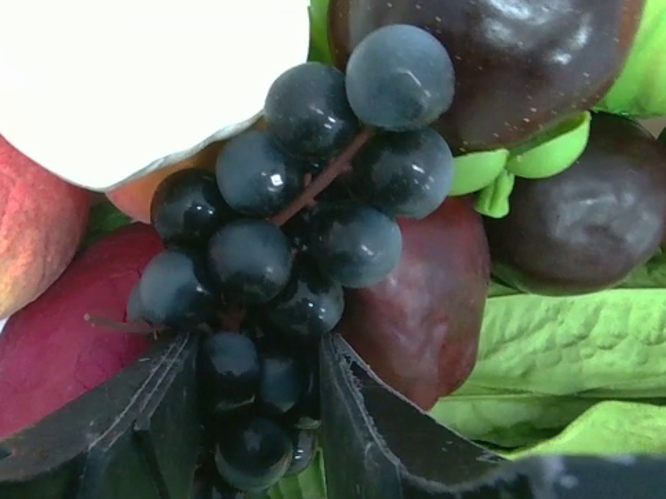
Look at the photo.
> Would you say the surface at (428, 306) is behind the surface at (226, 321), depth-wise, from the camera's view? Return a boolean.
true
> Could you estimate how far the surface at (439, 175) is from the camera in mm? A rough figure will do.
Roughly 114 mm.
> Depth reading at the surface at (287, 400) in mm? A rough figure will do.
About 133 mm from the camera.
